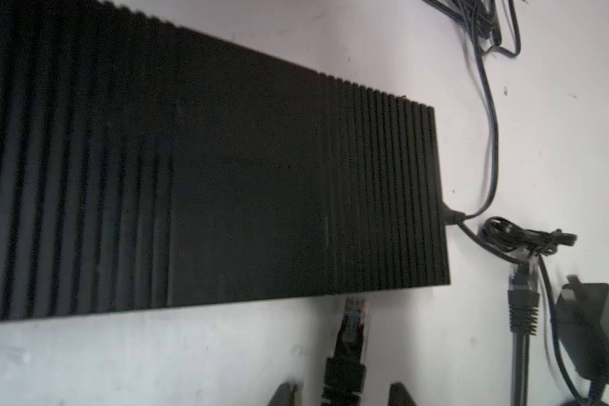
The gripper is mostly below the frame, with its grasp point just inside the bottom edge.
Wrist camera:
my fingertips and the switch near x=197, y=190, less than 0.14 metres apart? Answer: yes
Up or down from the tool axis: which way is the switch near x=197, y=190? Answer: up
